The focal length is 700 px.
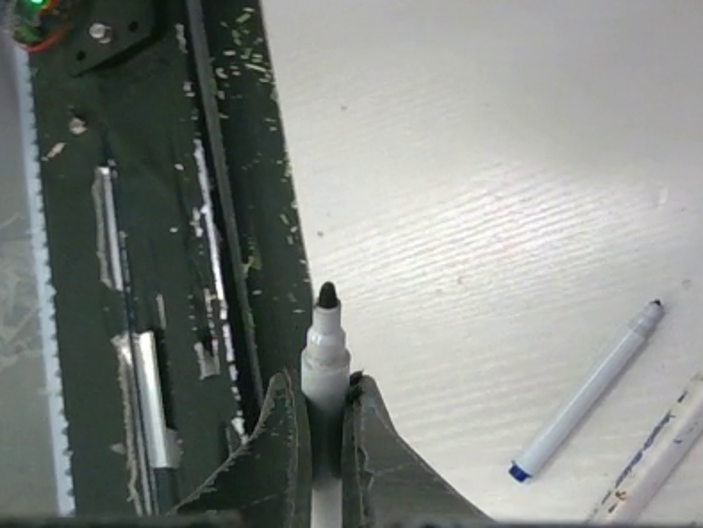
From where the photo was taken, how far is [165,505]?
335 mm

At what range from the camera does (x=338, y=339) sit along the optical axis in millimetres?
122

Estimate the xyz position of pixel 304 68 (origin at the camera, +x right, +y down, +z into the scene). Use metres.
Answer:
(-0.023, -0.094, 0.342)

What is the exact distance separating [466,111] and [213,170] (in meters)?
0.14

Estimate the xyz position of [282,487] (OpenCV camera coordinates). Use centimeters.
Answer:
(-0.8, 2.8, 8.4)

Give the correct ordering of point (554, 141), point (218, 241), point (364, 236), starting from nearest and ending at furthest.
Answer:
point (554, 141), point (364, 236), point (218, 241)

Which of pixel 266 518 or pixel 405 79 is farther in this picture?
pixel 405 79

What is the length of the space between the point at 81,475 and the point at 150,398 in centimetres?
6.1

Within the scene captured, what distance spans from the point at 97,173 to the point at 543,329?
9.99 inches

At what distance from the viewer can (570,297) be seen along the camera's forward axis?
0.27 meters

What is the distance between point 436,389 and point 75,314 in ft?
0.69

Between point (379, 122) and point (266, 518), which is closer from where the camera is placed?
point (266, 518)

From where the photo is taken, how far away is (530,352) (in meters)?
0.27

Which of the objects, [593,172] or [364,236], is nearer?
[593,172]

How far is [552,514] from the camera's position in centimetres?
25.8

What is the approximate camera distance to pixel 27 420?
0.38 meters

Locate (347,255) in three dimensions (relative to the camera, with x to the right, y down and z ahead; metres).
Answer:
(-0.002, -0.003, 0.316)

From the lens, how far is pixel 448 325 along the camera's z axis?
0.948ft

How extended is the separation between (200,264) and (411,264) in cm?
11.2

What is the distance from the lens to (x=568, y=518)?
25.5 cm

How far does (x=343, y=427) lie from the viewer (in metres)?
0.11

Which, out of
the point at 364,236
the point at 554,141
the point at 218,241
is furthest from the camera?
the point at 218,241

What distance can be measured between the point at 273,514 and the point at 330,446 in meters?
0.03
